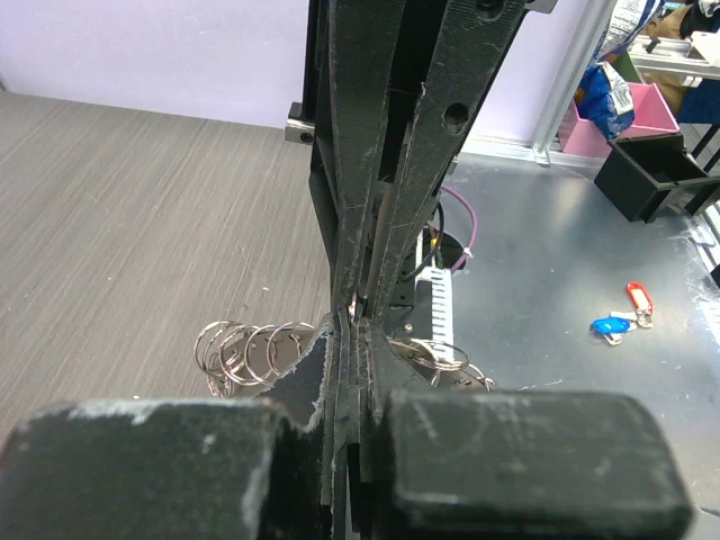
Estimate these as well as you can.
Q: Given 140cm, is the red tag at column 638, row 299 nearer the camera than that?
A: yes
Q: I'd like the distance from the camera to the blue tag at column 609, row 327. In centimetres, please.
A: 52.9cm
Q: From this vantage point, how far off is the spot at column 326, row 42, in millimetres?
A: 132mm
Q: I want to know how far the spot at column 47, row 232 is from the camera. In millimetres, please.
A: 583mm
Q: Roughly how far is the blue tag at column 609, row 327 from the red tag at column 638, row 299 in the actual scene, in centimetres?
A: 7.5cm
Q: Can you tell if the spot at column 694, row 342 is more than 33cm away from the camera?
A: yes
